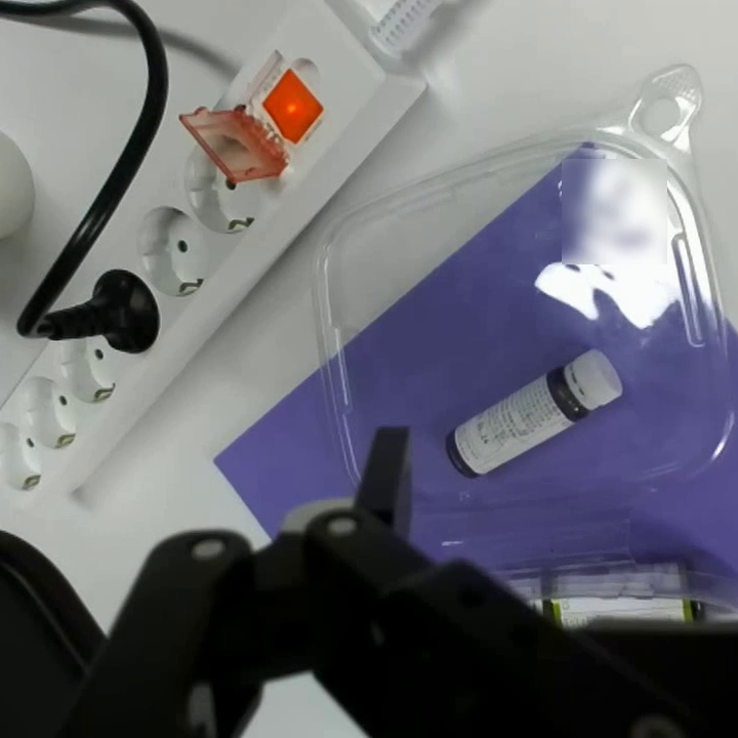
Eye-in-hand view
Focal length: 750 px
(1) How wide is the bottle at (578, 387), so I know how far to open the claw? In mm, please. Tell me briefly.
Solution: Something like 23 millimeters.
